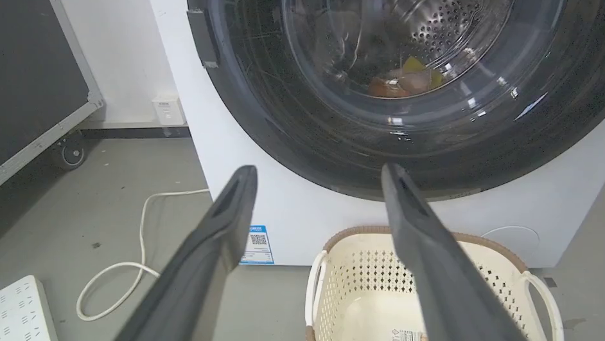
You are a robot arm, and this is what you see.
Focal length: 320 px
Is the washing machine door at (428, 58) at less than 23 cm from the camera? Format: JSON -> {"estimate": false}
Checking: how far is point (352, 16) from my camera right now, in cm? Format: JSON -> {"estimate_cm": 37.2}
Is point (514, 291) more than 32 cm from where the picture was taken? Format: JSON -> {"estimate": true}
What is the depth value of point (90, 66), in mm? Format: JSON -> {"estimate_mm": 1058}
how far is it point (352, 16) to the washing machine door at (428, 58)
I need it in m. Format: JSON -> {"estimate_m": 0.113}
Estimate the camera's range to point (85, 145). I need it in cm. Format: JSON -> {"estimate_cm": 116.9}
